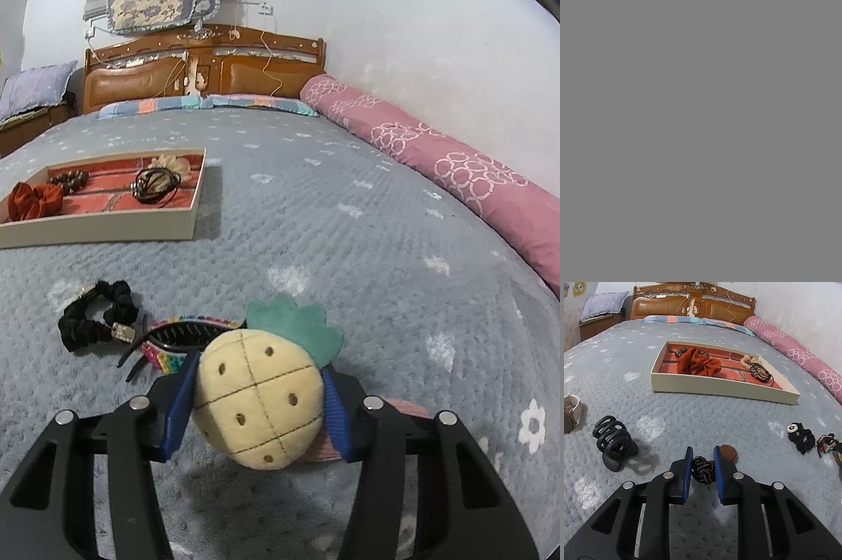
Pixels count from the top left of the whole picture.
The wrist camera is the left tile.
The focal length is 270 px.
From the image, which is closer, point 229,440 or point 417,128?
point 229,440

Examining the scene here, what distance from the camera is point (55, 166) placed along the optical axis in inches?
12.99

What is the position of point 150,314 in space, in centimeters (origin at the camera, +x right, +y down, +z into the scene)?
(-9.4, 2.5, 17.7)

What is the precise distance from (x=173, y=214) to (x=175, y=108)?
4.380 feet

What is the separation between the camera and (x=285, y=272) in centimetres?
22.9

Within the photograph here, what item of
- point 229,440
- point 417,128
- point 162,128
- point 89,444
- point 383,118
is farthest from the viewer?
point 383,118

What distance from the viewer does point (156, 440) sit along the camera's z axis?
2.26 inches

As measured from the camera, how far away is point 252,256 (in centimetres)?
24.1

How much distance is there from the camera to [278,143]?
60.2 cm

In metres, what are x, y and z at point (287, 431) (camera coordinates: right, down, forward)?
(0.004, 0.052, 0.081)

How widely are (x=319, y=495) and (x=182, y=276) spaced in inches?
7.38

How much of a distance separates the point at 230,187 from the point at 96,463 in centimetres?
35.2

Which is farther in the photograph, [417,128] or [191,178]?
[417,128]

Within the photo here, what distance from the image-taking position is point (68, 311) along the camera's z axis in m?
0.145

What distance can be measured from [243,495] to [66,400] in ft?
0.387

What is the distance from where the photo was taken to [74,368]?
12.8 centimetres

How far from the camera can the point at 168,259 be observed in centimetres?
22.4
